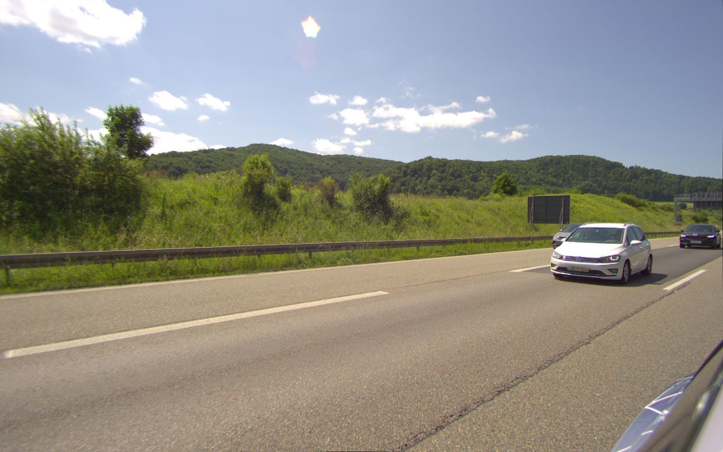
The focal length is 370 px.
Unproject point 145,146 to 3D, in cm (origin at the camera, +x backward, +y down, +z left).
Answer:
(-2309, -448, 1306)

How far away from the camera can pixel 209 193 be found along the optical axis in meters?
16.9

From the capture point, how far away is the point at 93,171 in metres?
13.8

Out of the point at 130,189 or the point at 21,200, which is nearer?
the point at 21,200

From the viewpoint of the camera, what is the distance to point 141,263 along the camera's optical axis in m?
9.87

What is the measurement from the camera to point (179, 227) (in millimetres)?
13740

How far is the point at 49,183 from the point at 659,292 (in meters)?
19.4

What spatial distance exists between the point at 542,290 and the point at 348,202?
1420 cm

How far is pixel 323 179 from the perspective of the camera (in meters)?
21.5

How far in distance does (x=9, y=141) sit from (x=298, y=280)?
10.7 metres

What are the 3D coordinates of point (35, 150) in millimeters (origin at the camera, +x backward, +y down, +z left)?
(-13303, -2427, 11411)

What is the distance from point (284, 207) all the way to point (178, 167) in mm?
5296

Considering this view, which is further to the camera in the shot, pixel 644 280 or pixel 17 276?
pixel 644 280

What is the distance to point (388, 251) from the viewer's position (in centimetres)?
1569

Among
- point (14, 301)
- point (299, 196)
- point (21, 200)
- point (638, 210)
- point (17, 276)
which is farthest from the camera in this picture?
point (638, 210)

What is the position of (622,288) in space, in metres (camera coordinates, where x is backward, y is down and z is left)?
(-8.64, 1.48, -6.14)

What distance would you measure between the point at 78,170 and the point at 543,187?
2716 inches

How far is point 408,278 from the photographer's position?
10.1 meters

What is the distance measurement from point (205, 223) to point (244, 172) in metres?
3.56

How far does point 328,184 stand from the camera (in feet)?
69.2

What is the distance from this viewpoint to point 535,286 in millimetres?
8772

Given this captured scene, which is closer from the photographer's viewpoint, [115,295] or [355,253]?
[115,295]

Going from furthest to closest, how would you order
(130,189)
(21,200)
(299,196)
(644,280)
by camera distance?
1. (299,196)
2. (130,189)
3. (21,200)
4. (644,280)
